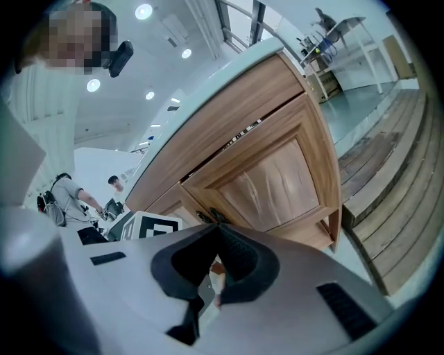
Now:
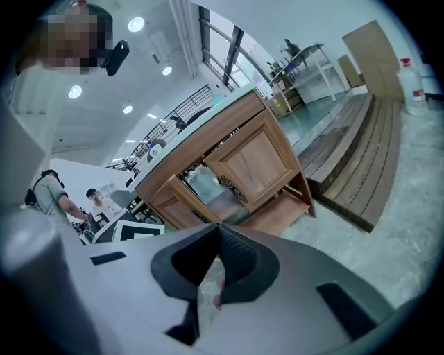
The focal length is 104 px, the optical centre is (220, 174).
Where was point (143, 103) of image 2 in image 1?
[165, 88]
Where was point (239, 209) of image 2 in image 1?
hidden
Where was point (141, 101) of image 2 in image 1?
[162, 86]
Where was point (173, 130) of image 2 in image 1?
hidden
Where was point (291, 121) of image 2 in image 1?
[327, 111]
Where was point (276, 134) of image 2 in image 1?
[314, 152]
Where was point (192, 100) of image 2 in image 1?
hidden
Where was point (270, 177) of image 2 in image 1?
[288, 217]
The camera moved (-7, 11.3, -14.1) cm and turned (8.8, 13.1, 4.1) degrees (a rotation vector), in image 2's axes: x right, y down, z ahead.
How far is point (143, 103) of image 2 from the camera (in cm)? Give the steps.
Same point in image 1: (165, 88)
Lens distortion: too large to triangulate
Depth ≈ 454.3 cm
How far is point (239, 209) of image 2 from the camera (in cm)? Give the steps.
Same point in image 1: hidden, so can't triangulate
Depth ≈ 40.1 cm
